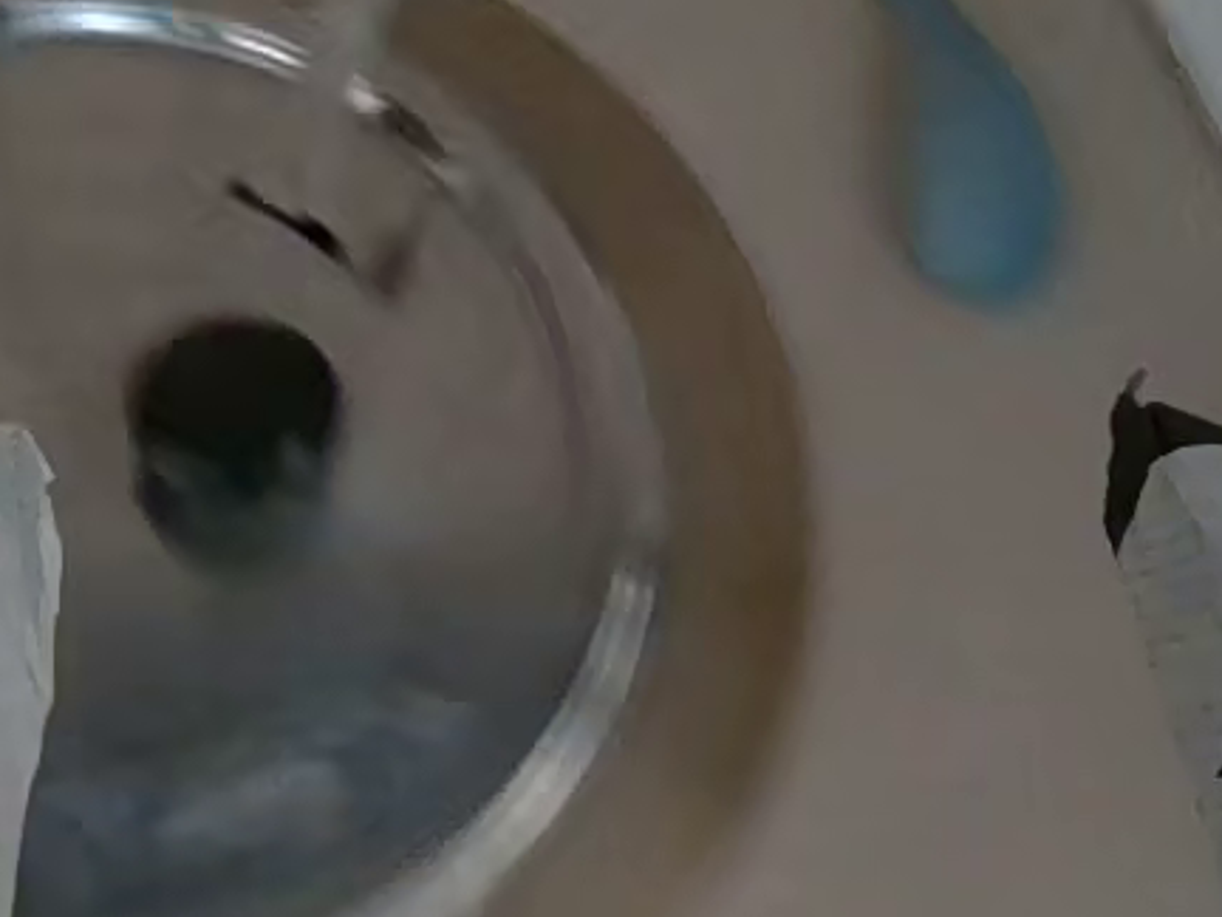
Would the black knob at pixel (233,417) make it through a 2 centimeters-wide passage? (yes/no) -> No.
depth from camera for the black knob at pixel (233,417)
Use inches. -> 15.0
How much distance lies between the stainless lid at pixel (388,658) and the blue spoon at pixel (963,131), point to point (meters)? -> 0.191
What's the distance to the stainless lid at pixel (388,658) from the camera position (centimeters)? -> 38.3
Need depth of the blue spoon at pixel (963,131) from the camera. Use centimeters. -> 43.7
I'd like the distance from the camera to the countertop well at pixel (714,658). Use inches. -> 15.3
